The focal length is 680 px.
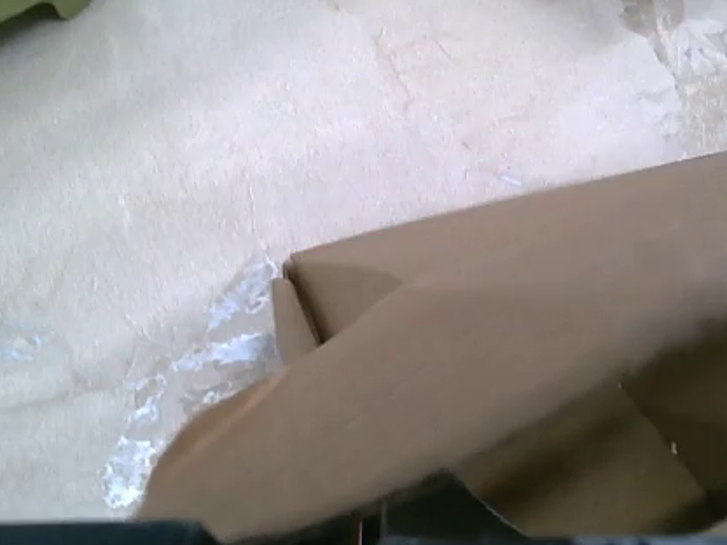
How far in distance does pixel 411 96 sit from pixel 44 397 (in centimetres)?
17.7

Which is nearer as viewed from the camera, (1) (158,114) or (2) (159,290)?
(2) (159,290)

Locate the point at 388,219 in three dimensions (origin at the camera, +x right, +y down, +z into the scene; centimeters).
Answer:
(1.0, -2.0, 25.9)

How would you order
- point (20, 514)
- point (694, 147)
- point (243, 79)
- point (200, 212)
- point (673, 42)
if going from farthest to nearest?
point (673, 42) > point (694, 147) > point (243, 79) > point (200, 212) > point (20, 514)

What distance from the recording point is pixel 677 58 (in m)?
0.330

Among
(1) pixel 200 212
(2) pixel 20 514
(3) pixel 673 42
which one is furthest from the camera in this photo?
(3) pixel 673 42

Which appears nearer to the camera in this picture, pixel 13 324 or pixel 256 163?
pixel 13 324

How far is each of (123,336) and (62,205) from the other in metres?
0.051

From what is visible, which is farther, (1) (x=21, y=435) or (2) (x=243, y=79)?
(2) (x=243, y=79)

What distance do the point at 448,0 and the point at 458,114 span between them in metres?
0.063

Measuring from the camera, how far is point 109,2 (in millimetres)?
271

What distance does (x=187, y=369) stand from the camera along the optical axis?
0.221 meters

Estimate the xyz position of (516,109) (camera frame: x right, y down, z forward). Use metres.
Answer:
(0.067, -0.071, 0.294)

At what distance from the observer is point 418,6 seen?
306 mm

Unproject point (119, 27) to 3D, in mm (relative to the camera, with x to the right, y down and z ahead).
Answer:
(-93, -94, 267)

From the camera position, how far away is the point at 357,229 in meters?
0.254

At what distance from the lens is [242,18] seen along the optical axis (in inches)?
11.08

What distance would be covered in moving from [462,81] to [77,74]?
0.152 metres

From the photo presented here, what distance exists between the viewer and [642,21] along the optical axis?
33.5 centimetres

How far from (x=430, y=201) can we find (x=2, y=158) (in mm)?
151

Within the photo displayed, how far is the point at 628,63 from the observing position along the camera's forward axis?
321 millimetres

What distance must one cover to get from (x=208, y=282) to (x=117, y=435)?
5.7cm

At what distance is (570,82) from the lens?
307 millimetres
